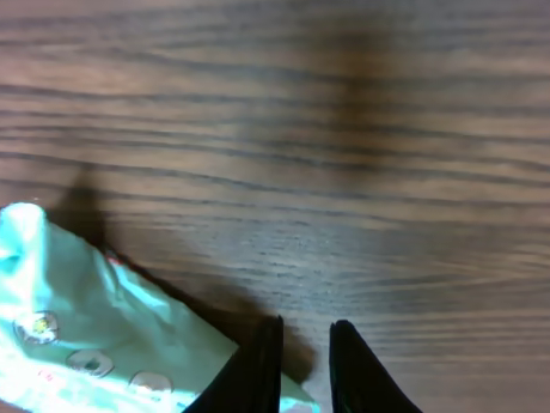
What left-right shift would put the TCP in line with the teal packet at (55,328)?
Maybe 3.0in to the left.

